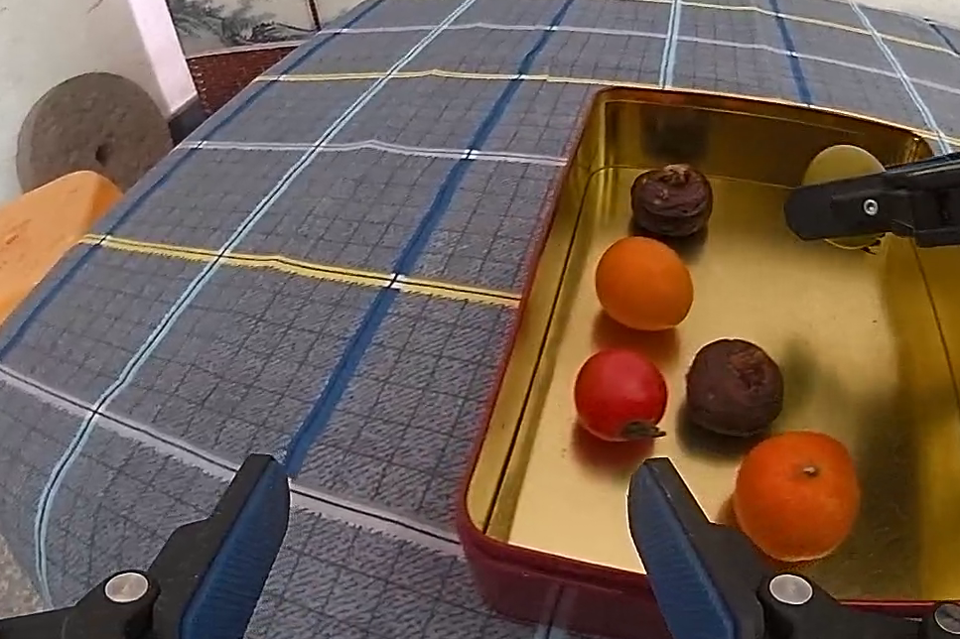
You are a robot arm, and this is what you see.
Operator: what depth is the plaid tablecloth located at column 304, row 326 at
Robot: Estimated at 0.261 m.
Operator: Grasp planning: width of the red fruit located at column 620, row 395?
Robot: Approximately 0.031 m.
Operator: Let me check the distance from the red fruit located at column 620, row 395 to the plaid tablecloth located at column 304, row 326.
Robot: About 0.142 m apart.
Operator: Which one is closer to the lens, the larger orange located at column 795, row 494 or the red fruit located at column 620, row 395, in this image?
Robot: Closer: the larger orange
